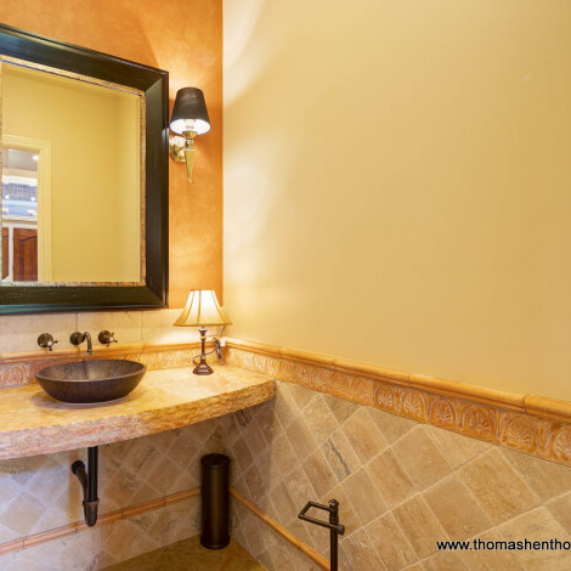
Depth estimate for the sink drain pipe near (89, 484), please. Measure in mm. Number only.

1749

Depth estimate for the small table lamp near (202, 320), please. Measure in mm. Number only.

2025

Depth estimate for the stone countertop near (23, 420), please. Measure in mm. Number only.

1483

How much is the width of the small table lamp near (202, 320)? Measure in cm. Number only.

24.7

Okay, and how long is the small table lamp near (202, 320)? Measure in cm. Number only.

37.0

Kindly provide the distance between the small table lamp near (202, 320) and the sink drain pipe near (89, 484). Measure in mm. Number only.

777

